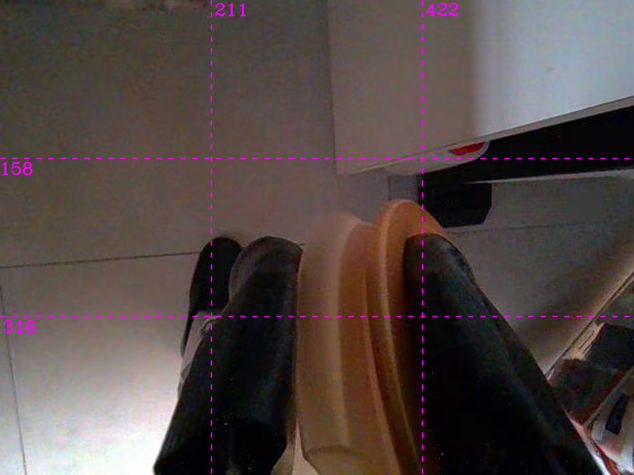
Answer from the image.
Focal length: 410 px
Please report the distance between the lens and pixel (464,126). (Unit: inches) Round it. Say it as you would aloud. Twelve inches.
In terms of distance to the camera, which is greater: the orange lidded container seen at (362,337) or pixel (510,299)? Pixel (510,299).
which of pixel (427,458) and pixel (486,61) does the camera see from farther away Pixel (486,61).
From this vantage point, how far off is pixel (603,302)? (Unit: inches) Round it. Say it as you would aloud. Thirty inches.
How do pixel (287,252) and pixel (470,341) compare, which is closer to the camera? Pixel (470,341).
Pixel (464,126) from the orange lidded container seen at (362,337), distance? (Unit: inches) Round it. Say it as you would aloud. Ten inches.
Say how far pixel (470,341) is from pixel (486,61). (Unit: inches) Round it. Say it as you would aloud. Ten inches.
